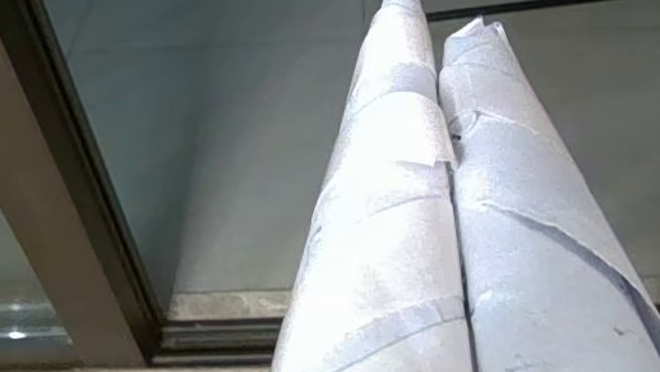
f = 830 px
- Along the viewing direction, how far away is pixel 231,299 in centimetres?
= 127
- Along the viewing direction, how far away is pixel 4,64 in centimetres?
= 77
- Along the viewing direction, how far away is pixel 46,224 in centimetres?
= 94
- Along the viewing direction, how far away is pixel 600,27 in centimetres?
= 160
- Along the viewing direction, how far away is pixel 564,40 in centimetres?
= 158
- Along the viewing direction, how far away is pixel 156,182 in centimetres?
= 143
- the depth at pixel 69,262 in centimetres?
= 99
